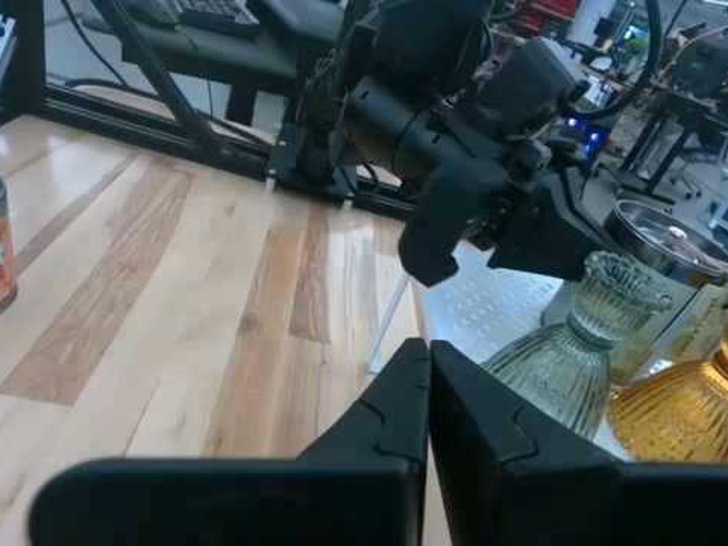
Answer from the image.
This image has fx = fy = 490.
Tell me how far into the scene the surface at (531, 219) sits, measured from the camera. approximately 23.9cm
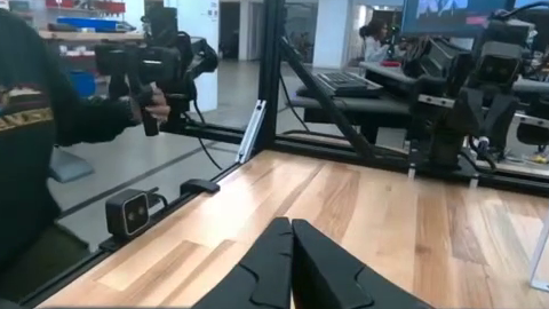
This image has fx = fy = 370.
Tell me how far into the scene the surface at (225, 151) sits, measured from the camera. approximately 84.1cm
